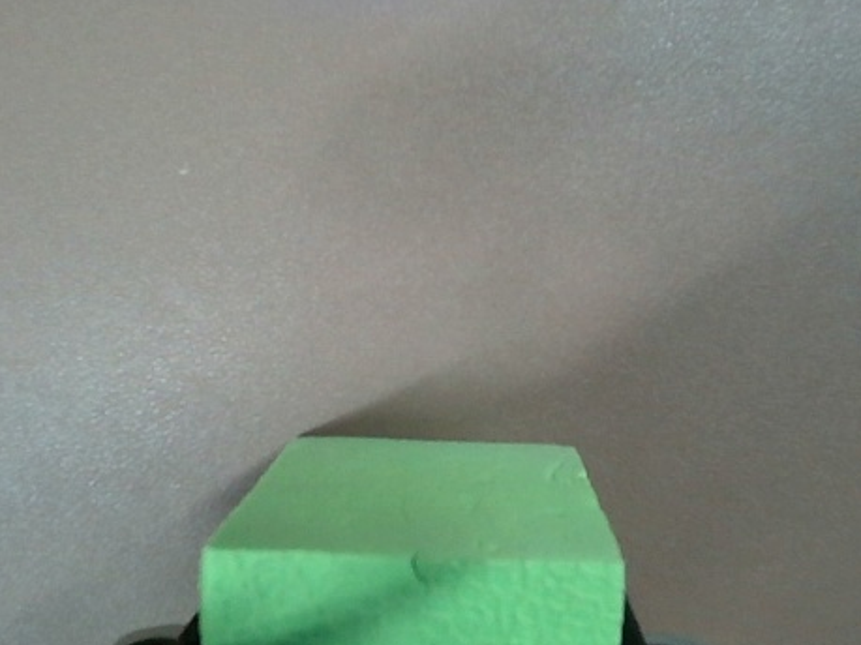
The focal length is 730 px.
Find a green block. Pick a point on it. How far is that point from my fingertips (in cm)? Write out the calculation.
Where the fingertips would meet: pixel (425, 609), depth ≈ 16.4 cm
Green block: pixel (413, 608), depth ≈ 10.0 cm
Ahead = object depth - fingertip depth = 10.0 - 16.4 = -6.4 cm
Right of the fingertips ≈ 0.2 cm
Down from the fingertips ≈ -2.4 cm
Total distance = √(ahead² + right² + down²) = √((-6.4)² + 0.2² + (-2.4)²) = 6.8 cm
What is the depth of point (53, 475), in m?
0.156
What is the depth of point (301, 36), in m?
0.148
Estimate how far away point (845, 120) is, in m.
0.154
